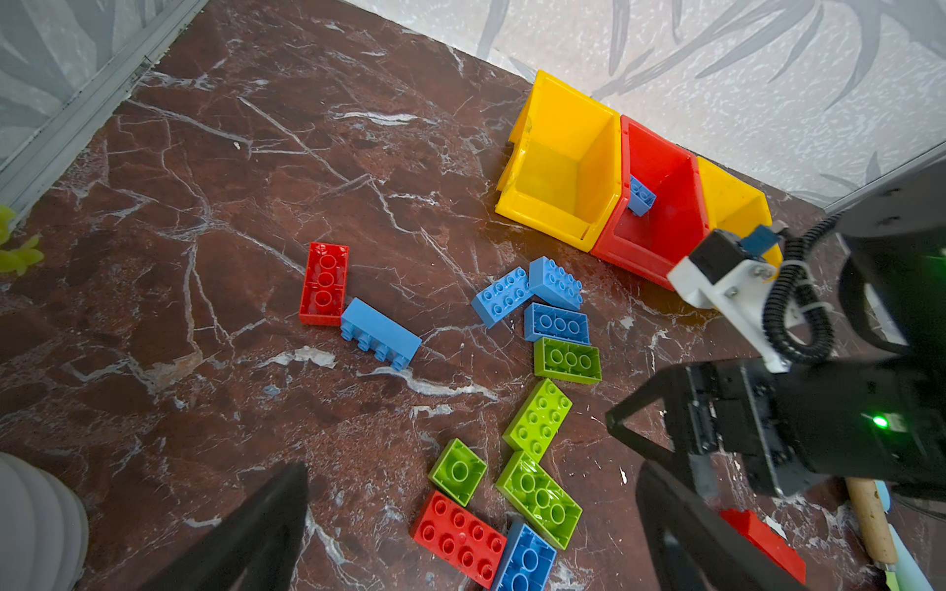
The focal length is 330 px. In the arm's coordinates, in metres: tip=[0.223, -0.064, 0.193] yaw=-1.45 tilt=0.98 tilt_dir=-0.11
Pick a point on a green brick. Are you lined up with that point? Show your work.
Green brick: at (530, 489)
Going straight down, the gripper lands at: (387, 481)
Error right in the picture ≈ 0.110 m
Error up in the picture ≈ -0.006 m
Picture right, in the arm's axes = (cos(yaw), sin(yaw)) = (cos(-1.45), sin(-1.45)) = (0.121, -0.993)
Picture up, in the arm's axes = (-sin(yaw), cos(yaw)) = (0.993, 0.121)
Move = error right * picture right + error up * picture up = 0.110 * (0.121, -0.993) + (-0.006) * (0.993, 0.121) = (0.007, -0.110) m
New position = tip + move = (0.223, -0.064) + (0.007, -0.110) = (0.230, -0.174) m
Distance to move = sqrt(0.007^2 + (-0.110)^2) = 0.110 m
Lined up (within 0.02 m)? 0.110 >= 0.02, so no
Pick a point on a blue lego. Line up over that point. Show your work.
Blue lego: at (369, 327)
Going straight down, the gripper lands at: (387, 481)
Error right in the picture ≈ -0.028 m
Error up in the picture ≈ 0.102 m
Picture right, in the arm's axes = (cos(yaw), sin(yaw)) = (cos(-1.45), sin(-1.45)) = (0.121, -0.993)
Picture up, in the arm's axes = (-sin(yaw), cos(yaw)) = (0.993, 0.121)
Move = error right * picture right + error up * picture up = -0.028 * (0.121, -0.993) + 0.102 * (0.993, 0.121) = (0.098, 0.040) m
New position = tip + move = (0.223, -0.064) + (0.098, 0.040) = (0.321, -0.024) m
Distance to move = sqrt(0.098^2 + 0.040^2) = 0.106 m
Already lined up (within 0.02 m)? 0.106 >= 0.02, so no
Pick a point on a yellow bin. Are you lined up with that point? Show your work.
Yellow bin: at (559, 181)
Going straight down, the gripper lands at: (387, 481)
Error right in the picture ≈ 0.194 m
Error up in the picture ≈ 0.338 m
Picture right, in the arm's axes = (cos(yaw), sin(yaw)) = (cos(-1.45), sin(-1.45)) = (0.121, -0.993)
Picture up, in the arm's axes = (-sin(yaw), cos(yaw)) = (0.993, 0.121)
Move = error right * picture right + error up * picture up = 0.194 * (0.121, -0.993) + 0.338 * (0.993, 0.121) = (0.359, -0.152) m
New position = tip + move = (0.223, -0.064) + (0.359, -0.152) = (0.582, -0.216) m
Distance to move = sqrt(0.359^2 + (-0.152)^2) = 0.390 m
Lined up (within 0.02 m)? 0.390 >= 0.02, so no
